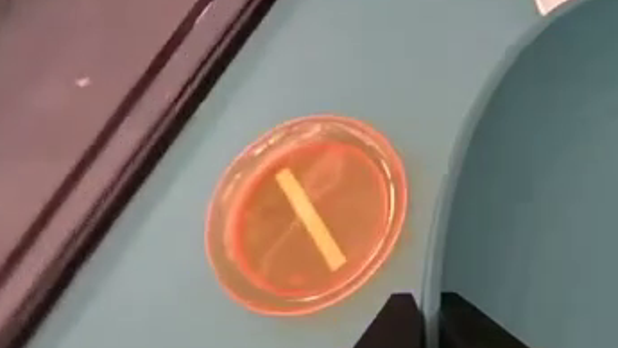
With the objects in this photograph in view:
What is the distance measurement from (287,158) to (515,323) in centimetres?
34.1

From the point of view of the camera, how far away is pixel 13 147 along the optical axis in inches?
83.31

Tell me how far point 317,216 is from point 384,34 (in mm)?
169

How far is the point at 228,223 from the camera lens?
44.8cm

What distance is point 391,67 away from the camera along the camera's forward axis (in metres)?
0.468

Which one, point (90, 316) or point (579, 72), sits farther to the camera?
point (90, 316)

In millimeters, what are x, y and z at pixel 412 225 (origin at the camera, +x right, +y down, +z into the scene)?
(71, 35, 389)

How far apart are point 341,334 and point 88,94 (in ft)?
6.320

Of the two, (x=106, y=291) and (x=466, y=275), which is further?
(x=106, y=291)

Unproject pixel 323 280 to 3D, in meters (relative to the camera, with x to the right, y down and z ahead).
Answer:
(0.011, 0.073, 0.393)

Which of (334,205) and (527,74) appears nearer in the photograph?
(527,74)

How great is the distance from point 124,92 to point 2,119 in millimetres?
542

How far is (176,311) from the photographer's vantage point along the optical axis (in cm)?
43.1

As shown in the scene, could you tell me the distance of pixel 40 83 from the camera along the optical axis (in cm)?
225.2

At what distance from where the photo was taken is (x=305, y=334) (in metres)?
0.378

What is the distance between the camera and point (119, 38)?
218.9 centimetres

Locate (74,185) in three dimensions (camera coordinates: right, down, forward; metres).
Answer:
(-0.726, 0.041, 1.891)

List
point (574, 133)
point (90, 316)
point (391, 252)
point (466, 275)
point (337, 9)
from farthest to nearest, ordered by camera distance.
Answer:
1. point (337, 9)
2. point (90, 316)
3. point (391, 252)
4. point (574, 133)
5. point (466, 275)

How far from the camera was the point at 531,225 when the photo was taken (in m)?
0.131

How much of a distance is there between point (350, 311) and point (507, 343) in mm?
302

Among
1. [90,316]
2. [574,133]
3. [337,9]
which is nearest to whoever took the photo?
[574,133]

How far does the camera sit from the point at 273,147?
18.17 inches
